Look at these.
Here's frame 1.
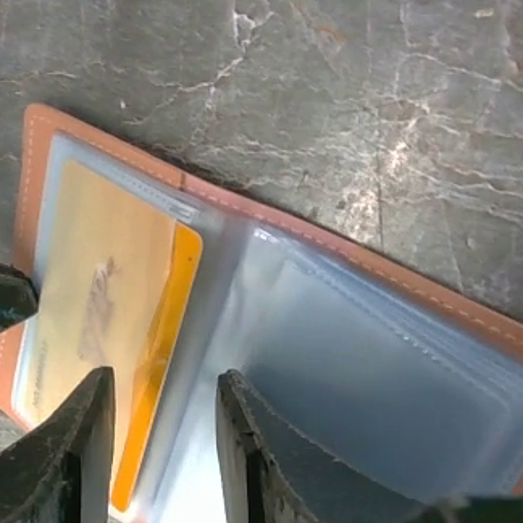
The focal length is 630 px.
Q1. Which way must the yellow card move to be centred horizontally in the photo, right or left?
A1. right

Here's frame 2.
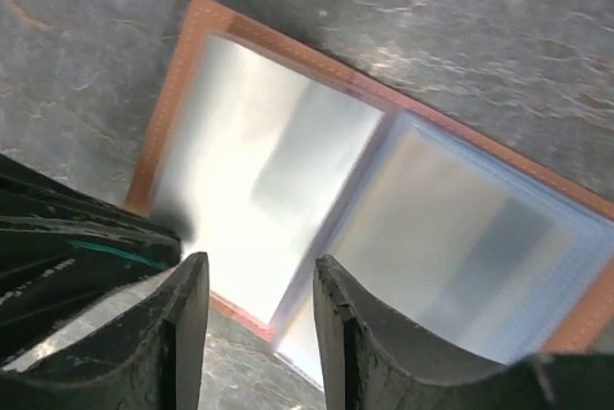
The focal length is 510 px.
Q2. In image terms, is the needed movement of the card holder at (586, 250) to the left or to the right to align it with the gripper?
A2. left

